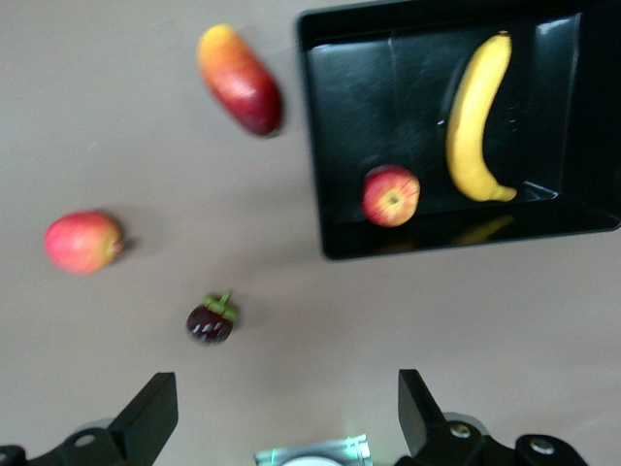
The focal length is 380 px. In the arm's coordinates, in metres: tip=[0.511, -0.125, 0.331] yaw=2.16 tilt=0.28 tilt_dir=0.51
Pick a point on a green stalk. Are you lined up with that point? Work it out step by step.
Green stalk: pixel (220, 307)
Going straight down, the gripper lands at: (310, 190)
Offset right in the image ~ -0.124 m
Offset up in the image ~ -0.152 m
Image right, in the arm's axes = (cos(yaw), sin(yaw)) = (cos(2.16), sin(2.16)) = (-0.556, 0.831)
Image up, in the arm's axes = (-sin(yaw), cos(yaw)) = (-0.831, -0.556)
Move = offset right * image right + offset up * image up = -0.124 * (-0.556, 0.831) + (-0.152) * (-0.831, -0.556) = (0.195, -0.019) m
Target = tip + move = (0.511, -0.125) + (0.195, -0.019) = (0.706, -0.144) m
Distance to move = sqrt(0.195**2 + (-0.019)**2) = 0.196 m
Lined up (within 0.02 m)? 0.196 >= 0.02, so no
